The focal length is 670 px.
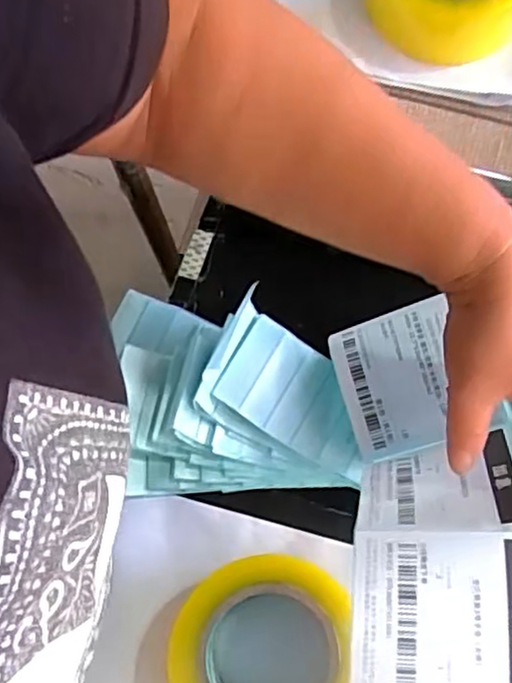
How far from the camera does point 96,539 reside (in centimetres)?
26.1

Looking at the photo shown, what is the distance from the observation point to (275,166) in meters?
0.33

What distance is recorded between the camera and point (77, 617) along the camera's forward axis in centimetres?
26.0

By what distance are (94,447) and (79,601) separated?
0.06 meters

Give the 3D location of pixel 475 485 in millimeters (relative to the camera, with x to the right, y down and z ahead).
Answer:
(130, 87, 375)

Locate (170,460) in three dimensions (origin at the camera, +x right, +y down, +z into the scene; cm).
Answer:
(-5.8, 8.6, 46.5)

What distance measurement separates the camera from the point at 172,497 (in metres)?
0.47

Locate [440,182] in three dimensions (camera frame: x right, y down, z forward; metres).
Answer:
(0.084, -0.069, 0.300)

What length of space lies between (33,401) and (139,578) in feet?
0.83

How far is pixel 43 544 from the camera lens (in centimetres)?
22.8

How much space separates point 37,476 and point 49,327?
0.161 ft

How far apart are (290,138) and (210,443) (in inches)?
8.75

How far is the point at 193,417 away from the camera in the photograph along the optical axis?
45.5 centimetres

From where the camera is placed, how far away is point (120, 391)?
0.27m

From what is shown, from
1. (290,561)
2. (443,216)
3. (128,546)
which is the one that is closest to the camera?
(443,216)

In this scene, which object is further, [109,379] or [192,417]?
[192,417]

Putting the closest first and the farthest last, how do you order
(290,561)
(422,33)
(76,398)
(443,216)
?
(76,398), (443,216), (290,561), (422,33)

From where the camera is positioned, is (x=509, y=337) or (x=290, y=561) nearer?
(x=509, y=337)

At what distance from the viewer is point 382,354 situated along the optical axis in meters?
0.45

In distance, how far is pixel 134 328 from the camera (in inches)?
19.75

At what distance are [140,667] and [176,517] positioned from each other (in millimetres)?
99

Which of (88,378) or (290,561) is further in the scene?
(290,561)

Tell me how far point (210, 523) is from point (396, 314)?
7.70 inches
